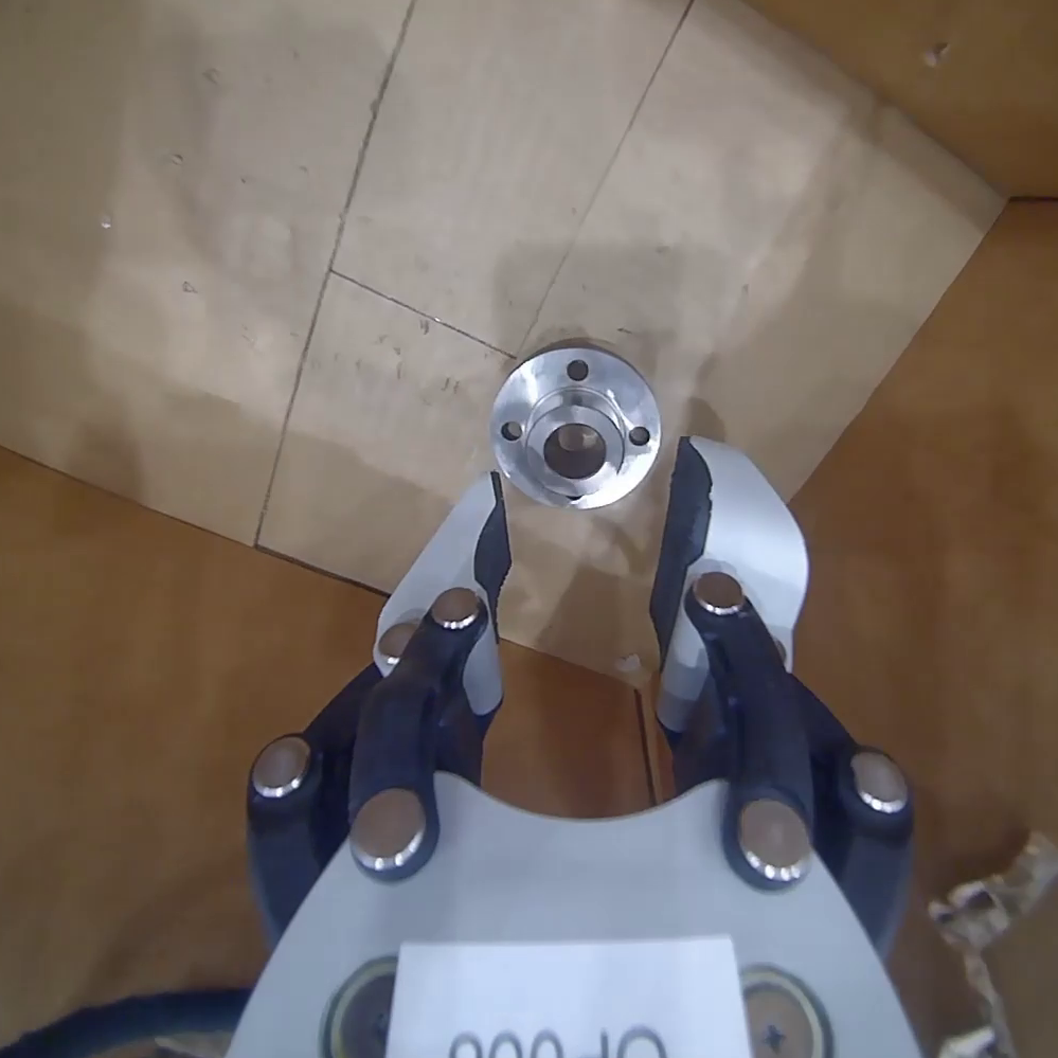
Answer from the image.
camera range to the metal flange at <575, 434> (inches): 6.3
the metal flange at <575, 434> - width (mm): 53
